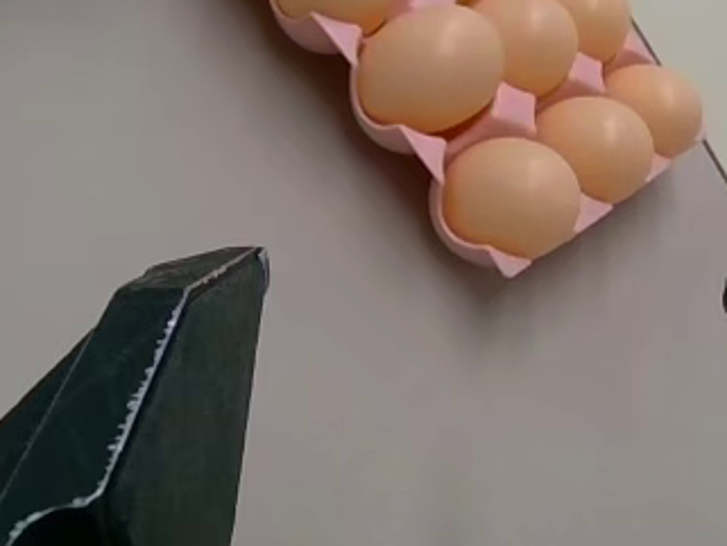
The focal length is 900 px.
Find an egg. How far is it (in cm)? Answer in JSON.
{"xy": [431, 69], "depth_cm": 26.9}
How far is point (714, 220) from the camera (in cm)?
35.9
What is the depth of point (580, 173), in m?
0.291
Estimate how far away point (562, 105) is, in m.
0.303
